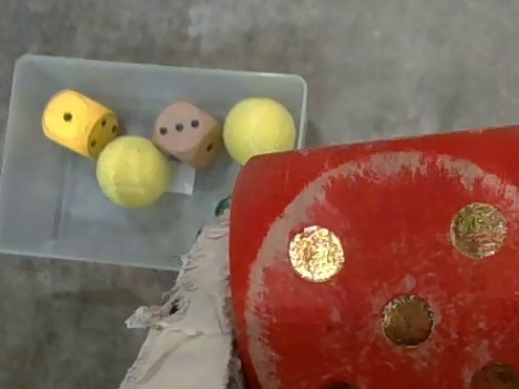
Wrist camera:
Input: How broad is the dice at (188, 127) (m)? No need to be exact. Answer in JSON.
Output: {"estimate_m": 0.06}
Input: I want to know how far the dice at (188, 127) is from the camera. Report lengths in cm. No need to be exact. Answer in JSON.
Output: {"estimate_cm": 56}
